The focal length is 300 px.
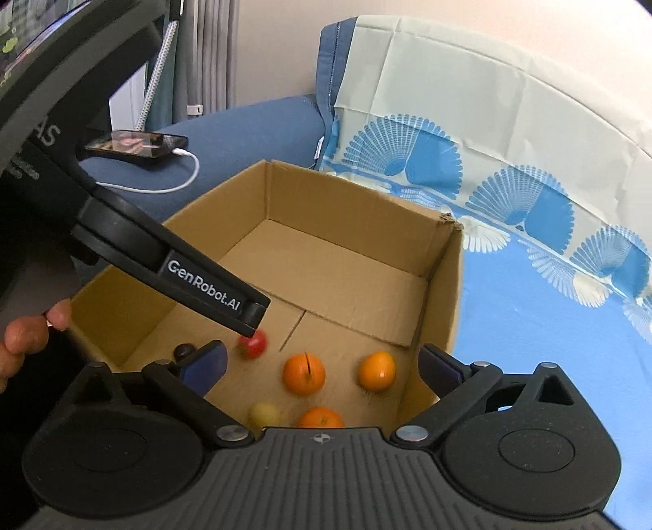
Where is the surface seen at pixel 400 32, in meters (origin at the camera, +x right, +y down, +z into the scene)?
(0.173, -0.539, 0.507)

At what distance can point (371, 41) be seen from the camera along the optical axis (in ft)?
1.772

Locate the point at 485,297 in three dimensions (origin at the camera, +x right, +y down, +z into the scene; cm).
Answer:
(26.4, 3.9, 44.5)

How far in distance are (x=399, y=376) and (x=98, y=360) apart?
0.905 ft

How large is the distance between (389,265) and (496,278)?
0.220m

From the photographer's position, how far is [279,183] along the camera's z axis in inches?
16.69

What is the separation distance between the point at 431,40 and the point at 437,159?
0.283 metres

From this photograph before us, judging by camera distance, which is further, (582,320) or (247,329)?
(582,320)

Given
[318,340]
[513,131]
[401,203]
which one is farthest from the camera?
[513,131]

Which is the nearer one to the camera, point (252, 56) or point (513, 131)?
point (513, 131)

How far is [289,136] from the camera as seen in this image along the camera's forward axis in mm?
539

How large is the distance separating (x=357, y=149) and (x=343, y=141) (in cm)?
3.9

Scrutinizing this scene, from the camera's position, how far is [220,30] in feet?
2.348

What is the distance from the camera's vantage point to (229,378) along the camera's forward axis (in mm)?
278

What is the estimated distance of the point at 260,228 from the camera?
1.485ft

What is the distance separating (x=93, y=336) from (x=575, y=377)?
2.027ft

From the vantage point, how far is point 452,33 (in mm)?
465

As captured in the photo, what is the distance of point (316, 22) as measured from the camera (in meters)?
0.683

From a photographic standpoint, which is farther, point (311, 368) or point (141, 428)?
point (311, 368)

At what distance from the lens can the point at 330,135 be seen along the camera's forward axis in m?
0.662

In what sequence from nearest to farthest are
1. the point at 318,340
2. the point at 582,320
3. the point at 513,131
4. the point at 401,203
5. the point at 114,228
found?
the point at 114,228 → the point at 318,340 → the point at 401,203 → the point at 582,320 → the point at 513,131

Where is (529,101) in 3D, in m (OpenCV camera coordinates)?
(0.437, -0.365, 0.457)

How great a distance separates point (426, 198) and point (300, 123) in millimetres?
319
